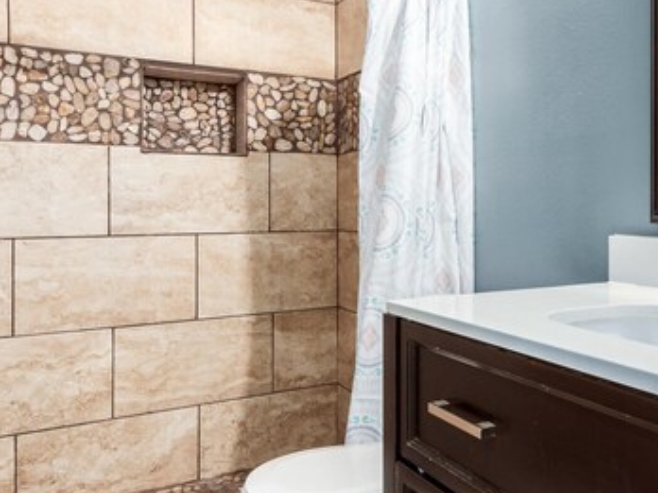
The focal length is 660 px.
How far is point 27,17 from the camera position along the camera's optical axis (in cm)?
235

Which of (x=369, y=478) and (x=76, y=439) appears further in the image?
(x=76, y=439)

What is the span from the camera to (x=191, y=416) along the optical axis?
2642 millimetres

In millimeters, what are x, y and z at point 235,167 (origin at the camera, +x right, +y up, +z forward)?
(-353, 315, 2639)

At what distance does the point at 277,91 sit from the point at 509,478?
2065mm

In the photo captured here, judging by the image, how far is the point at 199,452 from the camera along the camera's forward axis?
266 centimetres

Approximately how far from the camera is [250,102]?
8.63ft

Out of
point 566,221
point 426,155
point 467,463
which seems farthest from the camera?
point 426,155

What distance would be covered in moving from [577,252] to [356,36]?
1.45 meters

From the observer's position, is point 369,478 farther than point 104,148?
No

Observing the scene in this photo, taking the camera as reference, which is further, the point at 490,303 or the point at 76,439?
the point at 76,439

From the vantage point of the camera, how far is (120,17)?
96.3 inches

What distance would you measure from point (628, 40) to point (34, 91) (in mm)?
1937

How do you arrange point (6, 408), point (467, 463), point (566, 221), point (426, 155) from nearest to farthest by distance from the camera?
point (467, 463) → point (566, 221) → point (426, 155) → point (6, 408)

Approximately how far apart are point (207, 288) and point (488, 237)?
1.22m

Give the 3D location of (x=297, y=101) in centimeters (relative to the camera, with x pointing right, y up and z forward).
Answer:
(-12, 60, 272)

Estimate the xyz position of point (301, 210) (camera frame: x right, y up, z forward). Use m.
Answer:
(-0.10, 0.15, 2.75)

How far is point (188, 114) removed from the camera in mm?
2651

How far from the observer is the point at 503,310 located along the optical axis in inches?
41.8

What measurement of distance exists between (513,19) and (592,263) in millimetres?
698

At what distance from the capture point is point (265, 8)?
2639mm

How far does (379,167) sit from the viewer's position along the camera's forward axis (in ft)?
6.26

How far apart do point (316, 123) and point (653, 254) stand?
174 centimetres
